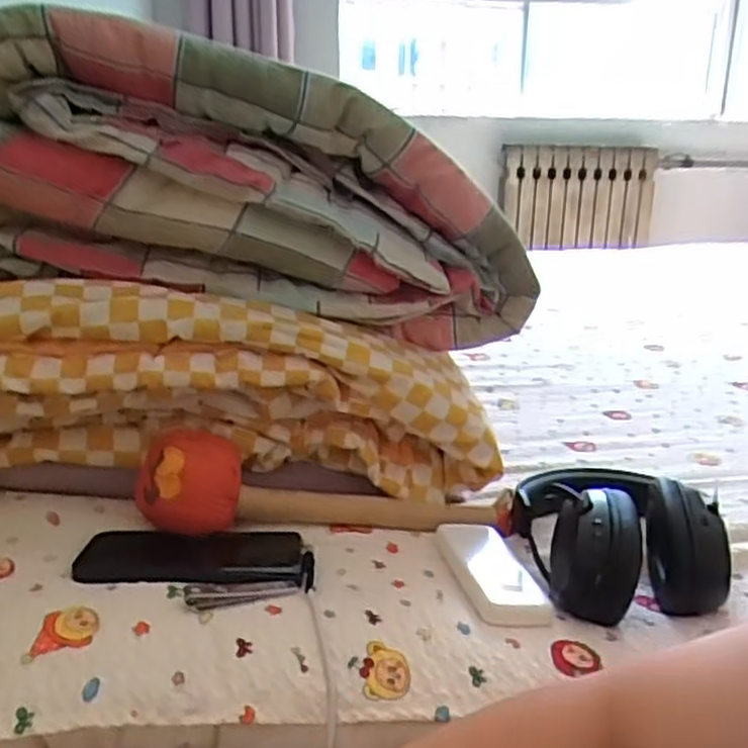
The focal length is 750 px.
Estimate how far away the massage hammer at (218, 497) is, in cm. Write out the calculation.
Opposite edges: (139, 468), (509, 530)
Real size parallel to the image plane: about 32.4 cm
Size in the image = sqrt((509 - 139)^2 + (530 - 468)^2) = 375 px
Distance = focal length * real size / size in the image = 750 * 32.4 / 375 = 64.8 cm
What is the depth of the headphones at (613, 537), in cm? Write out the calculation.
Opposite edges: (512, 530), (727, 531)
Real size parallel to the image plane: about 18.1 cm
Size in the image = sqrt((727 - 512)^2 + (531 - 530)^2) = 215 px
Distance = focal length * real size / size in the image = 750 * 18.1 / 215 = 63.1 cm
